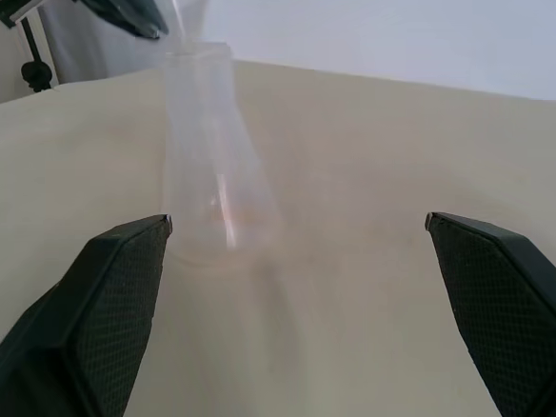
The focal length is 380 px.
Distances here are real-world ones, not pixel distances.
how far away is the point at (309, 341) from the point at (541, 339) 16.6cm
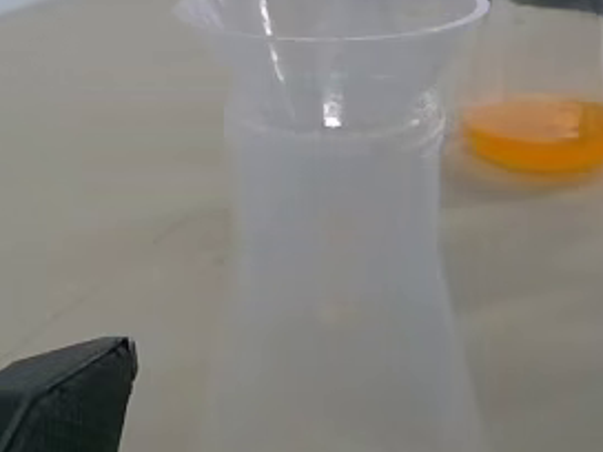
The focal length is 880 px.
how far away is the point at (3, 340) from the point at (491, 176) 25.6cm
